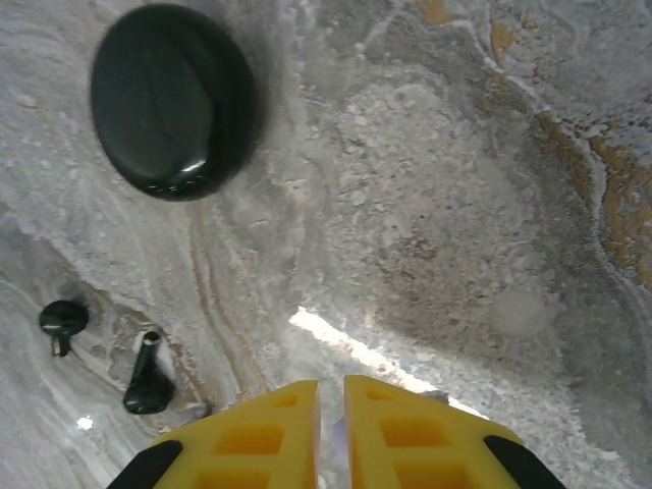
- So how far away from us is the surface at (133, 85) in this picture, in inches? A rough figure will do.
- About 4 inches.
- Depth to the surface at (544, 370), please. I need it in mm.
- Estimated at 94 millimetres.
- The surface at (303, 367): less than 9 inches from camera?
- yes
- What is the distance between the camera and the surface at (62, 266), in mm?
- It's roughly 162 millimetres from the lens.
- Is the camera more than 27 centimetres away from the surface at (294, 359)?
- no
